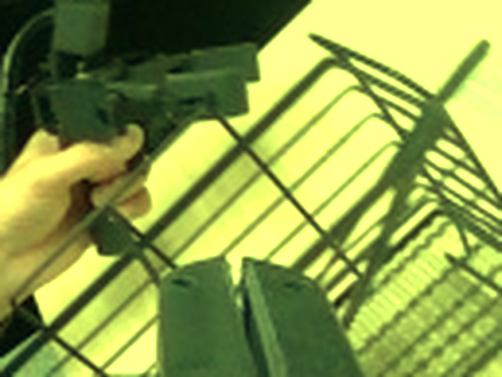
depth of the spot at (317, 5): 630mm
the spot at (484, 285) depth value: 389mm
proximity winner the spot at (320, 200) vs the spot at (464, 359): the spot at (464, 359)
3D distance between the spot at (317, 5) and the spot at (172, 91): 234mm
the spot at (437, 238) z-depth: 424mm
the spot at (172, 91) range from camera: 428mm
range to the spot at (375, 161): 486mm
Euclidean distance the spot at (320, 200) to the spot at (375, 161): 37mm
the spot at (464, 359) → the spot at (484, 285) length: 37mm
